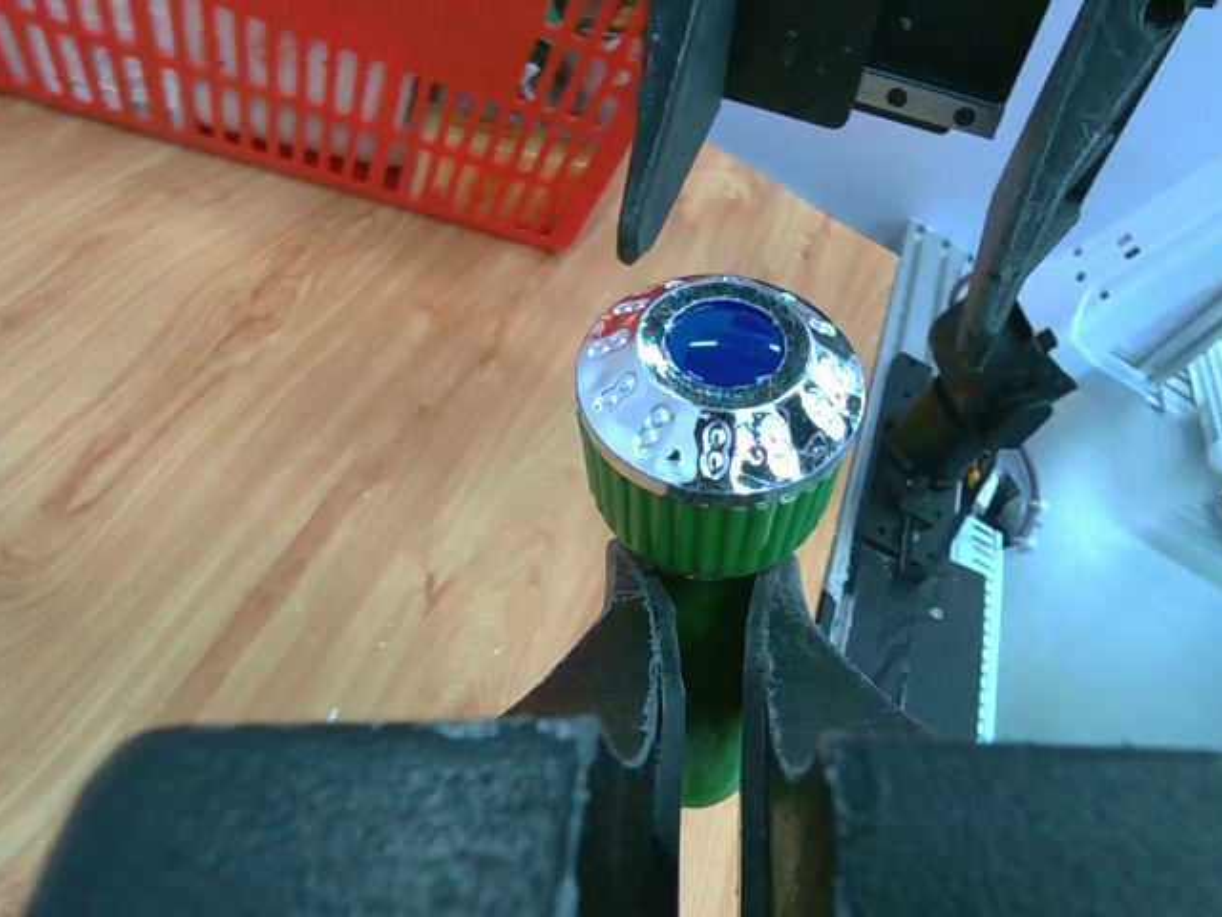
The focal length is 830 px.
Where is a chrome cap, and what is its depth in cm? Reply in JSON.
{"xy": [722, 381], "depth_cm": 10.5}
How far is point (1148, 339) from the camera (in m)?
0.821
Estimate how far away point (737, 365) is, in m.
0.105
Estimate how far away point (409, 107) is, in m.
0.477
